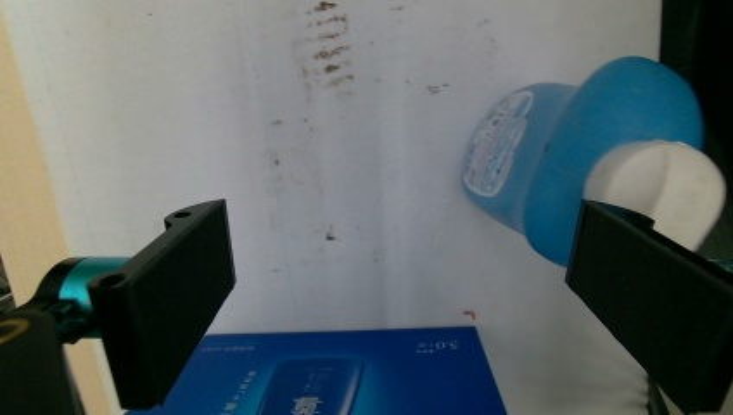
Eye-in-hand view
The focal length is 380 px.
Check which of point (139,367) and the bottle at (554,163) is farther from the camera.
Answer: bottle at (554,163)
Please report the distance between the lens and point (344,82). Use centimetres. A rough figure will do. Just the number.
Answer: 29
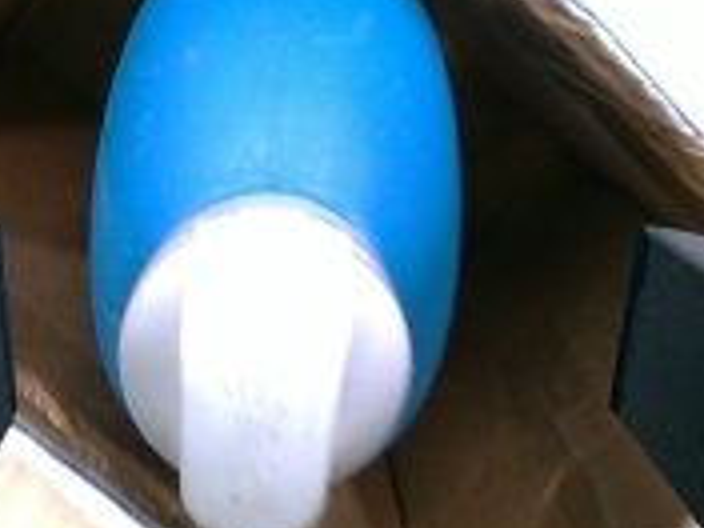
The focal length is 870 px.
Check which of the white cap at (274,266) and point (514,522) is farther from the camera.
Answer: point (514,522)
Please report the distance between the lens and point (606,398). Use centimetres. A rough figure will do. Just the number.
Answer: 18
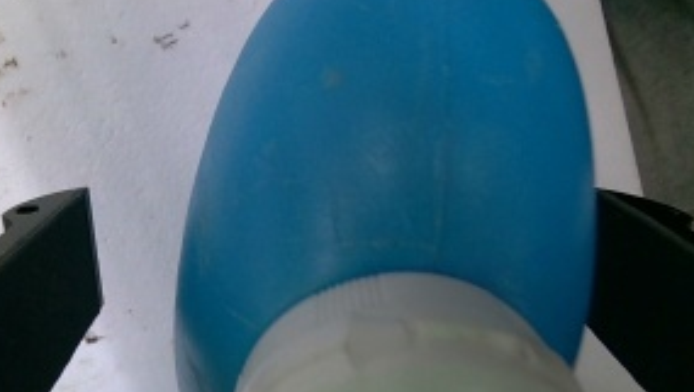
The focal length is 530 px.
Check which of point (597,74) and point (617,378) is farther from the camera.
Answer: point (617,378)
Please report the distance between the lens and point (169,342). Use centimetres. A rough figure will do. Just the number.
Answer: 25
